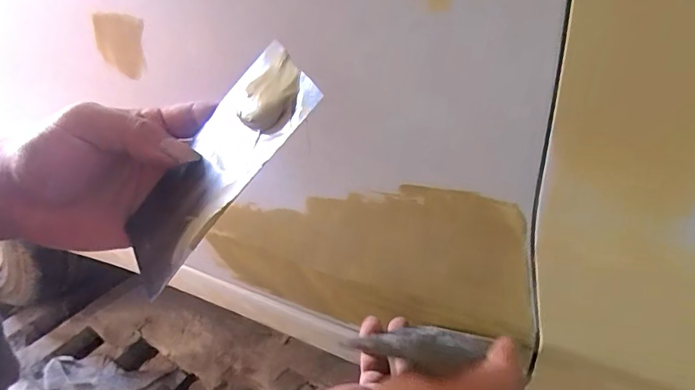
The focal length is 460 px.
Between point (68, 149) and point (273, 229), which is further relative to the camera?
point (273, 229)

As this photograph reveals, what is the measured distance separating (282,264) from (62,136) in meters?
0.226

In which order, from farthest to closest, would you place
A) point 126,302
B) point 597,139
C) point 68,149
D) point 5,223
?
1. point 126,302
2. point 597,139
3. point 5,223
4. point 68,149

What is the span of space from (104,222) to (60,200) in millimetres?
24

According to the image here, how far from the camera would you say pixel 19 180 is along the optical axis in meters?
0.239

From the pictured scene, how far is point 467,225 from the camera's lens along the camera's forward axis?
12.08 inches

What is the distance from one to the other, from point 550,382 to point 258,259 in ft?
0.877

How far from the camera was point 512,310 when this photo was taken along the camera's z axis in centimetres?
30.9

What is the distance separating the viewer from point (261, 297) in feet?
1.679

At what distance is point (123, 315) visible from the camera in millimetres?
939

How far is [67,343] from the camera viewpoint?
90.7 centimetres

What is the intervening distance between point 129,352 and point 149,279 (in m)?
0.763

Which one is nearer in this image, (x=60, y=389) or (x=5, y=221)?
(x=5, y=221)

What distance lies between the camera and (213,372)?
0.787 metres

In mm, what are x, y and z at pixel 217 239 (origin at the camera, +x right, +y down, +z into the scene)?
(-129, 45, 453)

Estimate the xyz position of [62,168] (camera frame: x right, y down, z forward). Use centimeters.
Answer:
(-14.9, -1.4, 23.8)

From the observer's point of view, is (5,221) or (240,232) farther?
(240,232)

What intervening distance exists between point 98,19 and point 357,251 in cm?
29.9

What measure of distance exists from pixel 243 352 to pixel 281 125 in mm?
686

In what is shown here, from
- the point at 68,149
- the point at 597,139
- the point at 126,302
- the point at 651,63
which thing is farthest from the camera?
the point at 126,302

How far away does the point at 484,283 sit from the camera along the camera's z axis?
0.314 meters

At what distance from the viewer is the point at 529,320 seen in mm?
305

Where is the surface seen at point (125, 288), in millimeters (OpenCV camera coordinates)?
(-503, 213, 1032)
